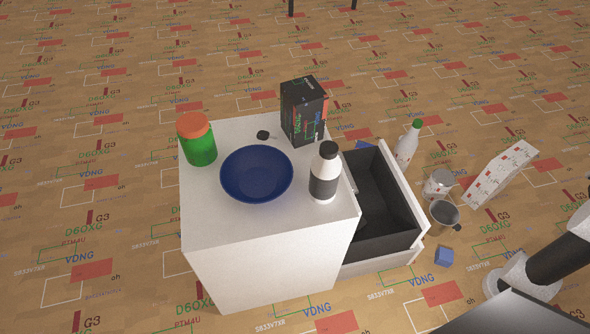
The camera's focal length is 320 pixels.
the bottle at (324, 173) depth value:
52.0 centimeters
the surface at (458, 161) z-depth:
121.1 centimeters
depth to the jar at (196, 138):
57.5 centimeters
est. distance the jar at (196, 138) to the can at (437, 185):
77.5 centimeters
